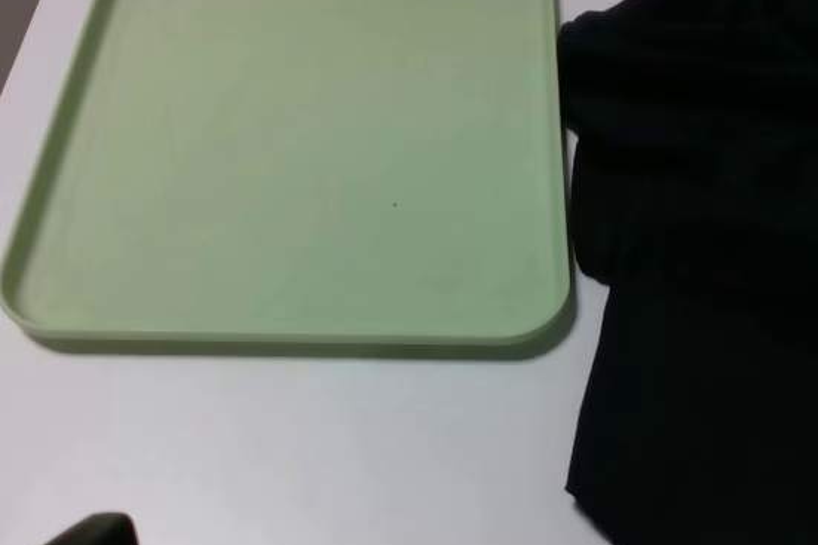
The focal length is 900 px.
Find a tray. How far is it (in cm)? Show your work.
Location: (299, 178)
Edge pixels: (34, 172), (564, 172)
Apparent size = 564 - 34 = 530 px
True size ≈ 25.6 cm
Depth = focal length · true size / apparent size = 900 · 25.6 / 530 = 43.5 cm
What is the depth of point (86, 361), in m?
0.389
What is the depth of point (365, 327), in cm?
39.9
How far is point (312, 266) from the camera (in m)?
0.416
